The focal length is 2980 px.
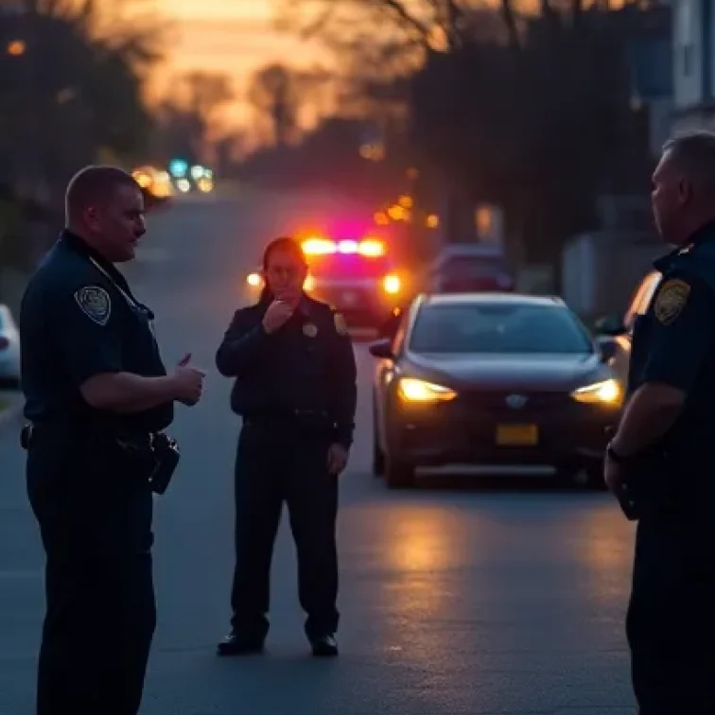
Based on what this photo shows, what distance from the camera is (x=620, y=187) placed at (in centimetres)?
7743

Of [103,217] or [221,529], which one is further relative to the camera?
[221,529]

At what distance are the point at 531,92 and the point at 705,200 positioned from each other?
70579mm

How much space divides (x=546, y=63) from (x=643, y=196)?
447 centimetres

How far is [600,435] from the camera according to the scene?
76.9 feet

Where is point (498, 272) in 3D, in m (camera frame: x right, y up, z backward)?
(2.88, 1.72, -60.70)

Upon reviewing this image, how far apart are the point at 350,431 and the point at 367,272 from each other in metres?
42.1

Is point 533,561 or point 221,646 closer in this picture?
point 221,646

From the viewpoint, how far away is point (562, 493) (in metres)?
23.5

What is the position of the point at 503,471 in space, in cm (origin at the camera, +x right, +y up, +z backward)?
(128, -100, -2624)

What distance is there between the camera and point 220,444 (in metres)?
31.1

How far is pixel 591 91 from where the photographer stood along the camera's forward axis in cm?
7755

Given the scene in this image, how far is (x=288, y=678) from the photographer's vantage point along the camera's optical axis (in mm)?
13042

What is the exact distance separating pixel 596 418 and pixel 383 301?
33.1 metres

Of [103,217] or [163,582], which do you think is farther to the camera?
[163,582]

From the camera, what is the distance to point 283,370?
14.3 m

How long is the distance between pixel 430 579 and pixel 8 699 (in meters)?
4.96

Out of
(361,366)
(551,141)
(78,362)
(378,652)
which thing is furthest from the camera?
(551,141)

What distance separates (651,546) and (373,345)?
16343mm

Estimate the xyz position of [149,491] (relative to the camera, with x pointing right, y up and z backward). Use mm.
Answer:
(-658, -424, -9466)

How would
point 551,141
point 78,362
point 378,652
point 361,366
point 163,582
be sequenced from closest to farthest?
point 78,362
point 378,652
point 163,582
point 361,366
point 551,141

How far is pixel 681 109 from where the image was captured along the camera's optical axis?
5763cm

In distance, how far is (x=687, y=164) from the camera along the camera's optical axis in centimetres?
781
